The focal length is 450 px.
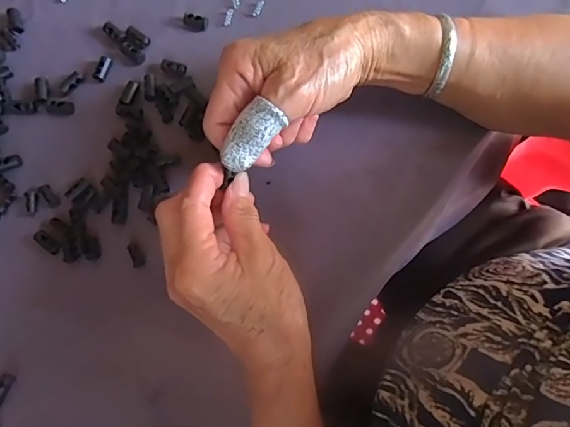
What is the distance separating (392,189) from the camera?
338mm

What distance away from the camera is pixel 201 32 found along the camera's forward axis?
0.36m

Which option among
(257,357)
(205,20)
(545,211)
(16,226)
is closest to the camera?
(257,357)

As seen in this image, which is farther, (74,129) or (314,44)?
(74,129)

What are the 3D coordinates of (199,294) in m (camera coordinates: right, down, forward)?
(-0.046, 0.044, 0.242)

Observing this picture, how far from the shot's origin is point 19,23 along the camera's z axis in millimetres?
360

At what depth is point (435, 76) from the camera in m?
0.30

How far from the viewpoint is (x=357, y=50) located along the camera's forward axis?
27.4 cm

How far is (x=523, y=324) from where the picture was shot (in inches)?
11.58

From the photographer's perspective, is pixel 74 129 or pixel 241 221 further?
pixel 74 129

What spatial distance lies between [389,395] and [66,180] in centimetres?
29.2

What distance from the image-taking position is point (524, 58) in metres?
0.29

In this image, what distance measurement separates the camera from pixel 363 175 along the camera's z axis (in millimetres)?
337

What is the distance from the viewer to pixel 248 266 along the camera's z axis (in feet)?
0.83

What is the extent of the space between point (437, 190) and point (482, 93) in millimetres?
75

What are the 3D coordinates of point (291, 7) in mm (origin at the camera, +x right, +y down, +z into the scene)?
(6, -166, 368)

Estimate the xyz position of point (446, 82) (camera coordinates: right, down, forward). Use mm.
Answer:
(108, -87, 301)

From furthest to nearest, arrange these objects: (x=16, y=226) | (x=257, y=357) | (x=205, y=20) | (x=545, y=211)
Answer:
(x=545, y=211)
(x=205, y=20)
(x=16, y=226)
(x=257, y=357)

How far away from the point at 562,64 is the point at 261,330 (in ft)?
0.85

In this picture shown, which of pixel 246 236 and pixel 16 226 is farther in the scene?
pixel 16 226

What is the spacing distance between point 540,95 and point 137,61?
29.4 cm

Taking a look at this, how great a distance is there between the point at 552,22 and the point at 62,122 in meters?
0.35

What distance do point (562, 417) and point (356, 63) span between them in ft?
0.75
